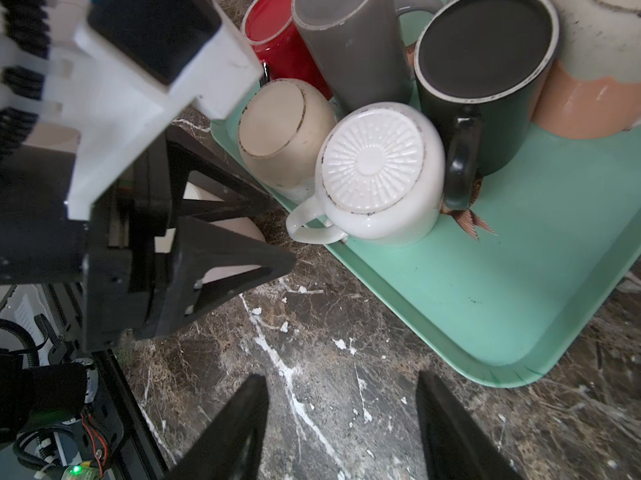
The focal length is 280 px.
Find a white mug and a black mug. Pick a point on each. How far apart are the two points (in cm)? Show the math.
White mug: pixel (380, 168), depth ≈ 18.5 cm
Black mug: pixel (485, 50), depth ≈ 16.9 cm
Offset in the image plane ≈ 8.9 cm
Depth offset = 18.5 - 16.9 = 1.6 cm
Straight-line distance = √(offset in the image plane² + depth offset²) = √(8.9² + 1.6²) = 9.0 cm
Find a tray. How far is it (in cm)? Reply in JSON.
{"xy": [499, 300], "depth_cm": 21.6}
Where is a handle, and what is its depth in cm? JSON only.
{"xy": [307, 211], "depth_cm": 20.8}
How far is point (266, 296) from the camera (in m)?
0.302
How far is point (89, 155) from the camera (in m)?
0.101
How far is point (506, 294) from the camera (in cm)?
21.5
